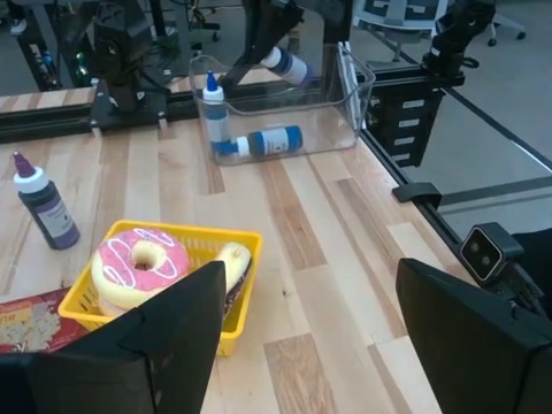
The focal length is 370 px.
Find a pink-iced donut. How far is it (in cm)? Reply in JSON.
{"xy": [139, 259], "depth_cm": 34.0}
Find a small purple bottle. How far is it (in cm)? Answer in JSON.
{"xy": [40, 197], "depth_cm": 38.3}
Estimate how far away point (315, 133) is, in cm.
56.4
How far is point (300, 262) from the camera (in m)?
0.41
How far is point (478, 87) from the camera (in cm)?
280.9
